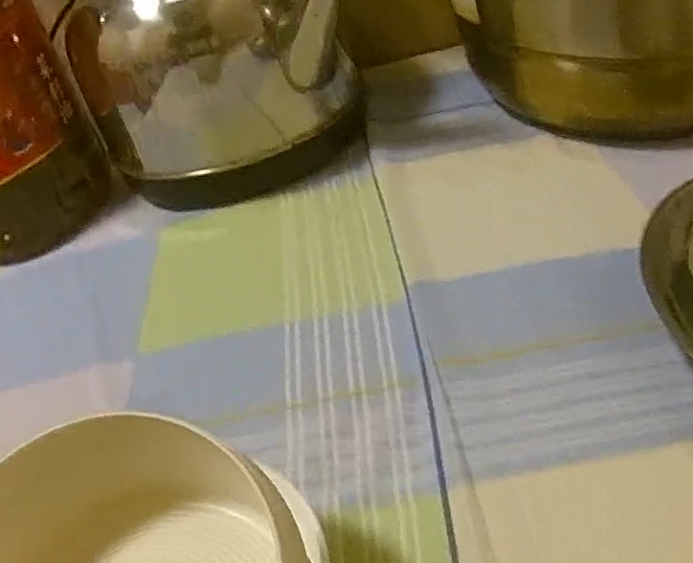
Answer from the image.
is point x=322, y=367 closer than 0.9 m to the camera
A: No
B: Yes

B

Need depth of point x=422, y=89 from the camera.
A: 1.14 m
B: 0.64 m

B

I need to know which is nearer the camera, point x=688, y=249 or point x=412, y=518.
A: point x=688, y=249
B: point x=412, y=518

B

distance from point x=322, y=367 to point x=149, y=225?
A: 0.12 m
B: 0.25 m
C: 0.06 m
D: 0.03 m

B

